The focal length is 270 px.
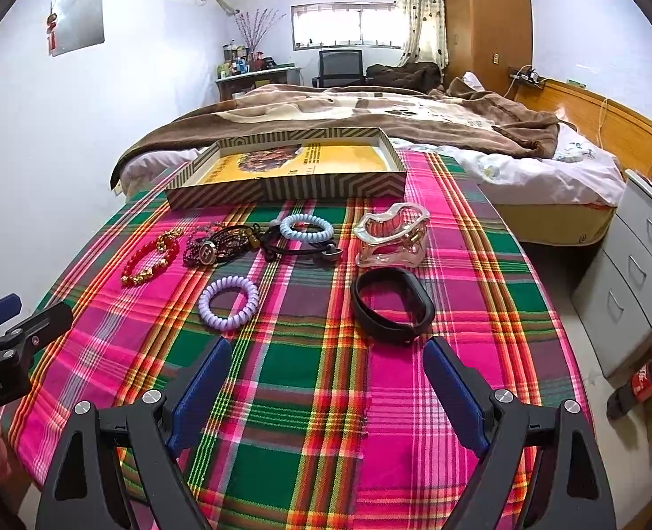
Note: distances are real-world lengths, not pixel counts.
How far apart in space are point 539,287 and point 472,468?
178 mm

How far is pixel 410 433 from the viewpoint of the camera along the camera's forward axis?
0.418 feet

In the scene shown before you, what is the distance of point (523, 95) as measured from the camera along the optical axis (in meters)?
1.313

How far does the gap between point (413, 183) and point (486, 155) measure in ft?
1.554

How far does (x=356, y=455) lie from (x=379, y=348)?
0.240ft

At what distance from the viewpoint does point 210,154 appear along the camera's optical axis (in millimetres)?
451

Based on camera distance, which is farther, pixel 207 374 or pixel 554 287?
pixel 554 287

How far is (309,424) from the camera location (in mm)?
137

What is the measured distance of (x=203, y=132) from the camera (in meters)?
0.777

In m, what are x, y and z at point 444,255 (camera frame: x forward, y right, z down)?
(0.240, 0.112, -0.009)

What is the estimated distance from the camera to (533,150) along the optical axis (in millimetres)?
634

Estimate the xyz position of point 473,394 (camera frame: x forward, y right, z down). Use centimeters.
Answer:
(7.1, 4.7, 4.2)

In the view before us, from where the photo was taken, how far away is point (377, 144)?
478 millimetres

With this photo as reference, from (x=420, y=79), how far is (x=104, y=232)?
2538 mm

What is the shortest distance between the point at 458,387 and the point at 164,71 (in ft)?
7.481

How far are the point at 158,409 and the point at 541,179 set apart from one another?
0.881 metres

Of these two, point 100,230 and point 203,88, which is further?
point 203,88

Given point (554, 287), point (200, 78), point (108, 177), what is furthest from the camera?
point (200, 78)

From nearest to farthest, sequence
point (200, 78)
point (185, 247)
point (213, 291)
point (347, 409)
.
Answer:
point (347, 409), point (213, 291), point (185, 247), point (200, 78)

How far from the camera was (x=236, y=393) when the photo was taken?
0.152 meters

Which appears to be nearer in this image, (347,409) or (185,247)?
(347,409)

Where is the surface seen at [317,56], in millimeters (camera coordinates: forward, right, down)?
(2160, -81, -2107)

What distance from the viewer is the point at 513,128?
84.9 cm
